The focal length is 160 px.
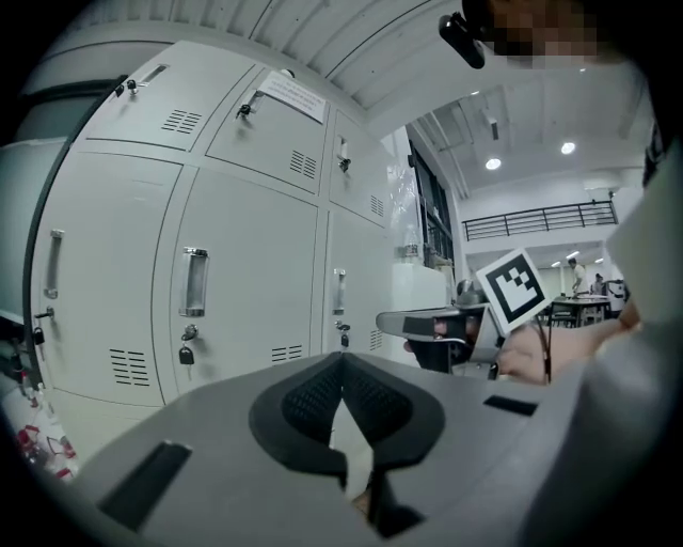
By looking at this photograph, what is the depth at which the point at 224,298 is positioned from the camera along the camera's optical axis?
9.30 inches

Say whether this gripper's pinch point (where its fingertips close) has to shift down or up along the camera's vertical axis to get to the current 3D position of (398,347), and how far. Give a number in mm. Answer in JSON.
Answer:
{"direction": "down", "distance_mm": 228}

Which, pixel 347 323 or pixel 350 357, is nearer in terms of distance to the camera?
pixel 350 357

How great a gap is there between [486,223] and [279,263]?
21.918 feet

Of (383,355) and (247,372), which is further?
(383,355)

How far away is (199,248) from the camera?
0.212 meters

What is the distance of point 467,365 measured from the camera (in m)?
0.130

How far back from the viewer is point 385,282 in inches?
21.20

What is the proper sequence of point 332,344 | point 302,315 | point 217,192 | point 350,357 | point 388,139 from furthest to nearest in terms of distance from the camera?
point 388,139 → point 332,344 → point 302,315 → point 217,192 → point 350,357

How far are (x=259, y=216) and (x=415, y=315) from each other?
30.8 centimetres

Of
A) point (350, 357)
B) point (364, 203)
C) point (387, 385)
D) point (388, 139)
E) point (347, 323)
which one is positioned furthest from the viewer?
point (388, 139)

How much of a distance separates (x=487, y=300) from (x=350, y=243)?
35.2cm

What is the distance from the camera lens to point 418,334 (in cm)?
16.3

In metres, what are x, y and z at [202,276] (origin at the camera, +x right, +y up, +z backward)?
(-0.222, -0.004, -0.215)

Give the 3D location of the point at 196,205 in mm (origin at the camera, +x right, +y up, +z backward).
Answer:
(-241, 115, -207)

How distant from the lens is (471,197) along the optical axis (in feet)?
15.031

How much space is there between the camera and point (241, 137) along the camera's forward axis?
0.249 metres

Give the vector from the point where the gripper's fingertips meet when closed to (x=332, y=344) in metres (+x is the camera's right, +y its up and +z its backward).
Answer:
(-0.026, -0.120, -0.265)

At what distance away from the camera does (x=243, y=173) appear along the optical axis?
10.21 inches

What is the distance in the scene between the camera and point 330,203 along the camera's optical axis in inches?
15.72

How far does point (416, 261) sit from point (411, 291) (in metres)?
0.253

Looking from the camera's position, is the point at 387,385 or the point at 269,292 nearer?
the point at 387,385

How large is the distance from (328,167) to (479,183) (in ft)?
22.652

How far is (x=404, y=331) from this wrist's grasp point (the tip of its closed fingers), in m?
0.092

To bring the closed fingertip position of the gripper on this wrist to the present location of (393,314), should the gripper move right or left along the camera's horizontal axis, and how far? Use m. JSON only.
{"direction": "right", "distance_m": 0.056}

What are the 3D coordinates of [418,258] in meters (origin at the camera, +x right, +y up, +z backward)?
(0.391, 0.078, -0.752)

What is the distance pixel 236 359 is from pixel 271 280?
15.9cm
